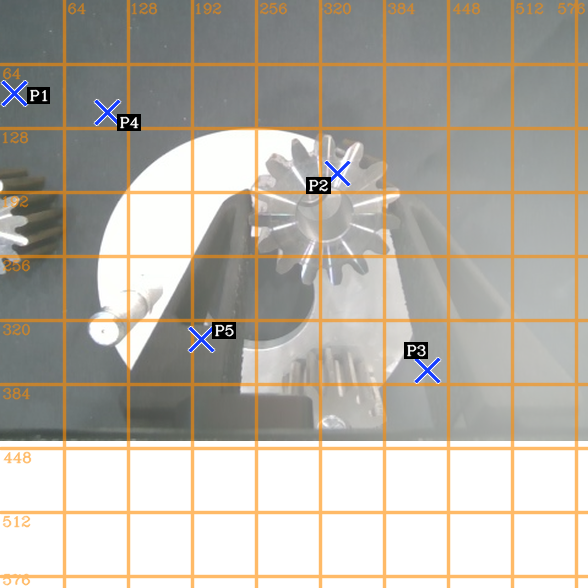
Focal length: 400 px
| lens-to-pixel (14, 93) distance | 0.164 m |
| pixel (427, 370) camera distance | 0.091 m |
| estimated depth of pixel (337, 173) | 0.106 m |
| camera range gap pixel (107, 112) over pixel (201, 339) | 0.092 m |
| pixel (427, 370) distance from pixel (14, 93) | 0.188 m |
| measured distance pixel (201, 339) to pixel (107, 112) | 0.129 m |
